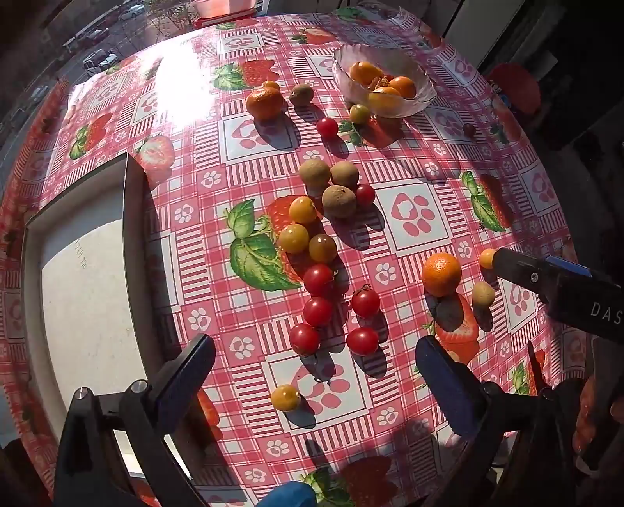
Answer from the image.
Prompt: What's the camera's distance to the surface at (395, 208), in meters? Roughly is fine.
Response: The depth is 0.22 m.

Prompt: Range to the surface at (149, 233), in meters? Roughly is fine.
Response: Close to 0.19 m.

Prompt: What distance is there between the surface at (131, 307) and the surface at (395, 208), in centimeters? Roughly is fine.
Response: Roughly 25 cm in a straight line.

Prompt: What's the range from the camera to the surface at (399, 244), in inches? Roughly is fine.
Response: Approximately 8 in.

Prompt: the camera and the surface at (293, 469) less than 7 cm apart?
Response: No

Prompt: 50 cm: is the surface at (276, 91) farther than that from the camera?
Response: No

